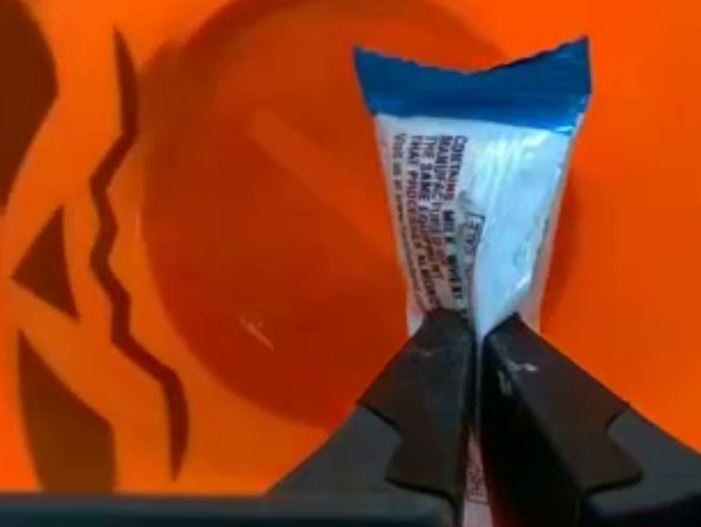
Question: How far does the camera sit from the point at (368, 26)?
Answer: ~6.9 in.

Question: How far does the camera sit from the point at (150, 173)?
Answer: ~7.0 in.

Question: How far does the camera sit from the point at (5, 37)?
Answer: ~4.4 in.

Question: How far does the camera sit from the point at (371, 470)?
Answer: ~2.5 in.

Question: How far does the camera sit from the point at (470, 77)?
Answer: ~4.1 in.

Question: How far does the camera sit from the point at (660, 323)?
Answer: ~5.4 in.

